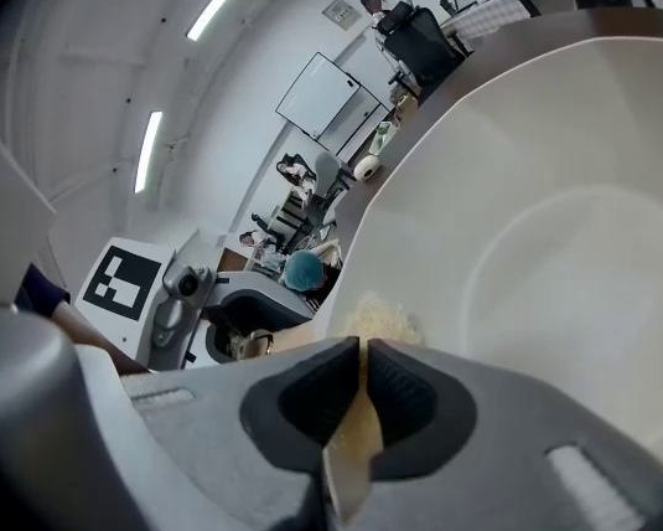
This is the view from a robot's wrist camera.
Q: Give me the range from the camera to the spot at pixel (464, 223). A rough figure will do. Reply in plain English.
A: Measured from the camera, the spot at pixel (464, 223) is 14 cm away.
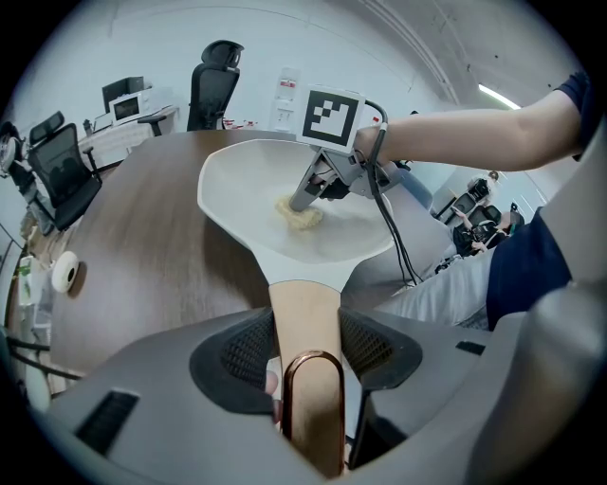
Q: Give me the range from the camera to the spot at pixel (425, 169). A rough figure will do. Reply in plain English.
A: Measured from the camera, the spot at pixel (425, 169) is 343 cm away.
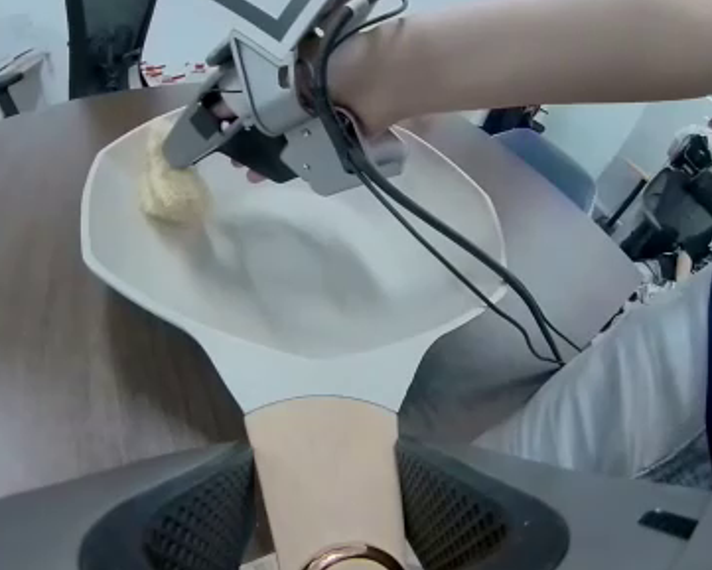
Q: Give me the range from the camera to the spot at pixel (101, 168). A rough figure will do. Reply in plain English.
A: Measured from the camera, the spot at pixel (101, 168) is 16 cm away.
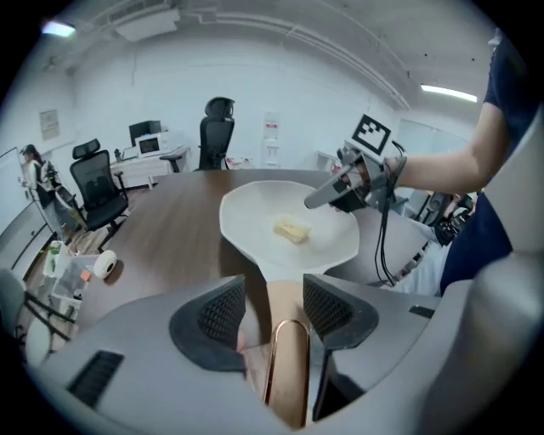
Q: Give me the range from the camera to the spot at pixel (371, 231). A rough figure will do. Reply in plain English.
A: Measured from the camera, the spot at pixel (371, 231) is 40 cm away.
